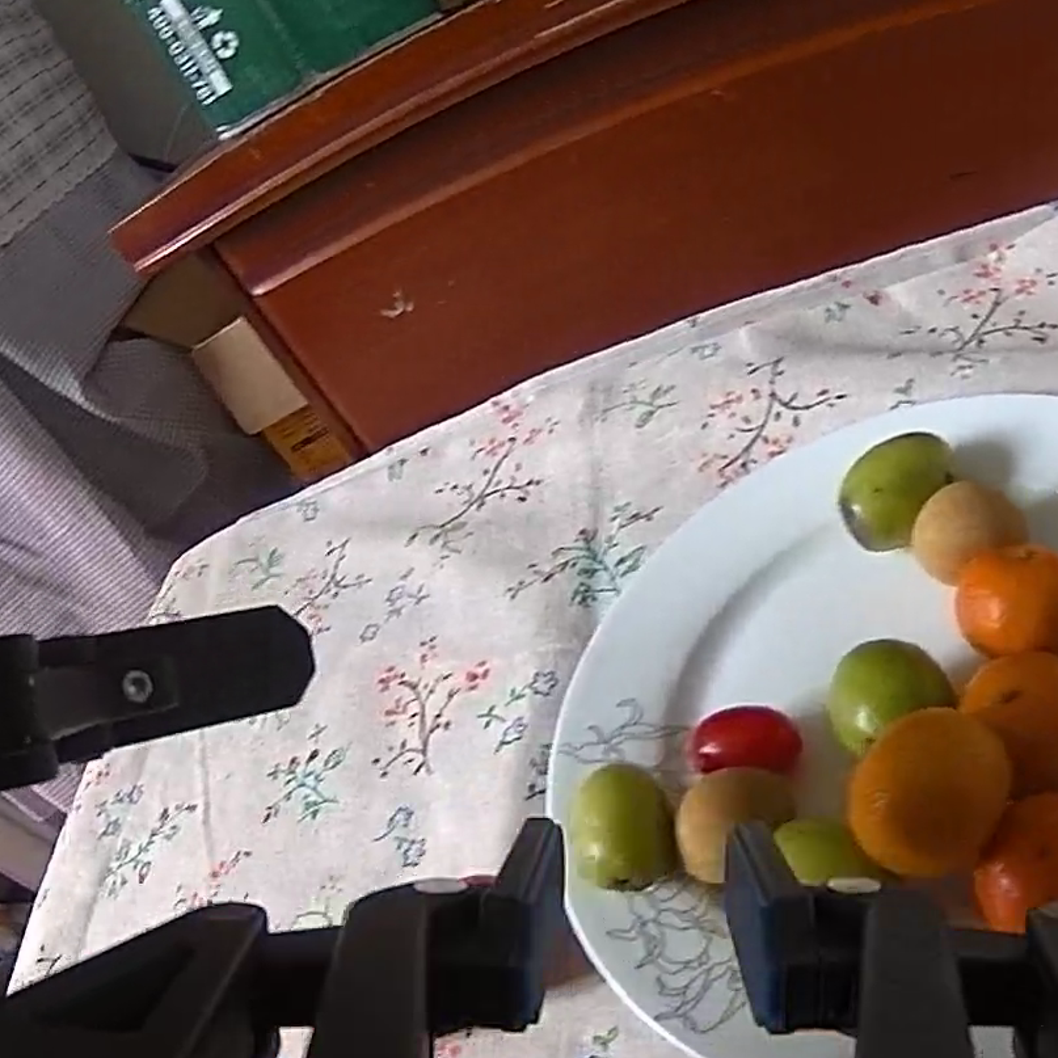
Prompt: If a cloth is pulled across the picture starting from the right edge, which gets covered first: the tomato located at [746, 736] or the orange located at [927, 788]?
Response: the orange

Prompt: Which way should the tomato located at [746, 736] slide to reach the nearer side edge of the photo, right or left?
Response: right

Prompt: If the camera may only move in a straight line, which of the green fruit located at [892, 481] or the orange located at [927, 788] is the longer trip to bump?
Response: the green fruit

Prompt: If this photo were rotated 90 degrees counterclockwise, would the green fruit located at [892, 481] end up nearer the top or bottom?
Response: top

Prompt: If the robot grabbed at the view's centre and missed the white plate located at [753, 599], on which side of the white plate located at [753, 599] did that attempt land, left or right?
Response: left

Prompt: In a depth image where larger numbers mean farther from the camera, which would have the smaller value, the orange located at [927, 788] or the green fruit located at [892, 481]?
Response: the orange

